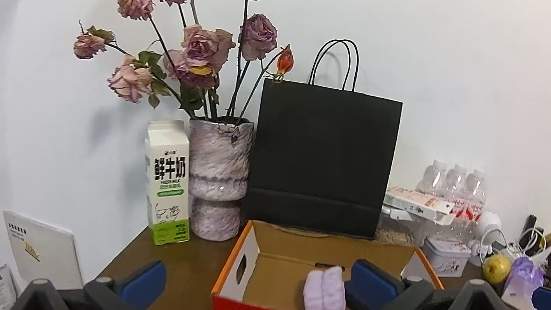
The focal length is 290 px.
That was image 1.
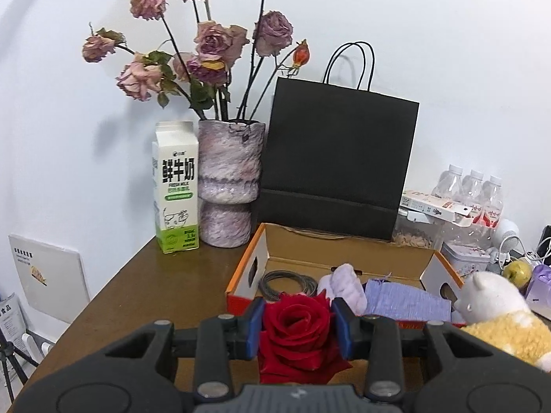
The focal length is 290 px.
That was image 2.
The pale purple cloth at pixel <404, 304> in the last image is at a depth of 37.0 centimeters.
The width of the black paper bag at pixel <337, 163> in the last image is 25.7 centimeters.
